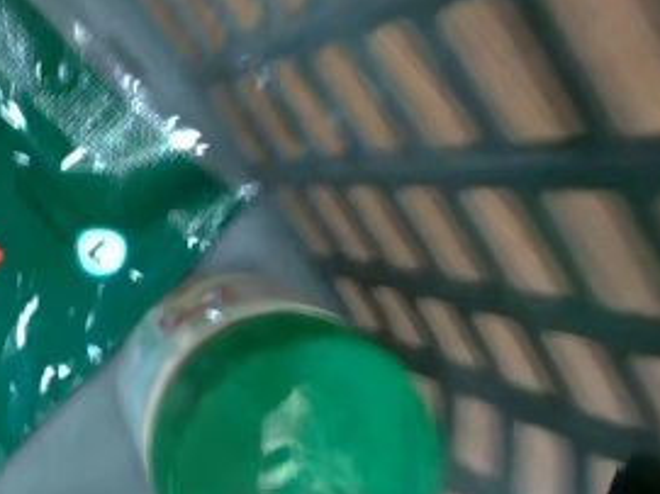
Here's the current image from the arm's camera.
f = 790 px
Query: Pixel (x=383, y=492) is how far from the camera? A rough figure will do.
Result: 17 centimeters
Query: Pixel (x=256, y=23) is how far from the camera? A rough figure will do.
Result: 17 centimeters
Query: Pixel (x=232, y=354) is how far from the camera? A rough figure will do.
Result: 17 centimeters
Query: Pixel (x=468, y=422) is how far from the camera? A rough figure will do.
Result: 22 centimeters
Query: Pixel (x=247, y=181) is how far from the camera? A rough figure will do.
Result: 24 centimeters
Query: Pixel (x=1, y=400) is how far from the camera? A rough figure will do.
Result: 22 centimeters
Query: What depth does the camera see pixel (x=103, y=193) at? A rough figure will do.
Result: 23 centimeters
